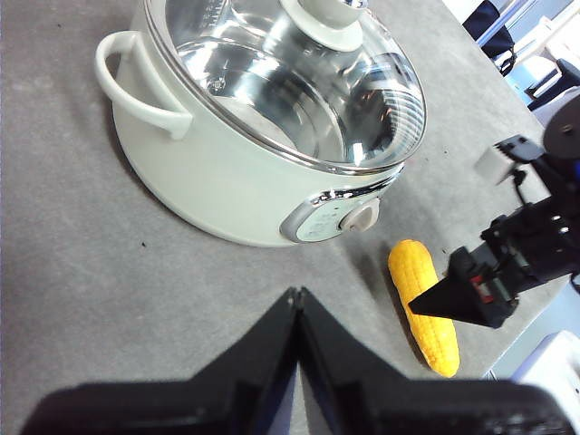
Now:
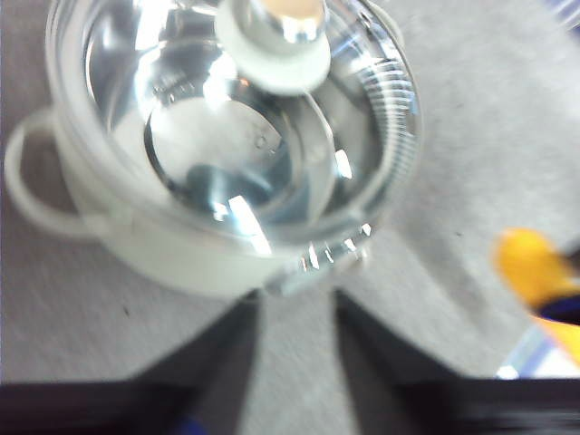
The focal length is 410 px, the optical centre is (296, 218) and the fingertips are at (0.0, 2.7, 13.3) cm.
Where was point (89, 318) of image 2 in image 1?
[108, 242]
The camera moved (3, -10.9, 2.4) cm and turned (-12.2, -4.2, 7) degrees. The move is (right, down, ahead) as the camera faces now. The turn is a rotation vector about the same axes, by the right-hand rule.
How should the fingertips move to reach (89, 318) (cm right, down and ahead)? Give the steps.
In image 1: (108, 242)
Lens distortion: small
Without the rotation = (108, 242) rotated by (12.2, 4.2, -7) degrees = (141, 175)
Parallax in y = 175 - 318 = -143 px
Pixels from centre = 175 - 218 = -43 px
Depth = (focal length * move down - pixels from centre * move ahead) / parallax = (410 * (-10.9) - (-43) * 2.4) / (-143) = (-4469 - (-103.2)) / (-143) = -4365.8 / (-143) = 30.5 cm
Right of the camera: about -15.2 cm
Down from the camera: about 7.4 cm
Offset = (right, down, depth) - fingertips = (-15.2, 7.4, 30.5) - (0.0, 2.7, 13.3) = (-15.2, 4.7, 17.2) cm
Between the fingers? no
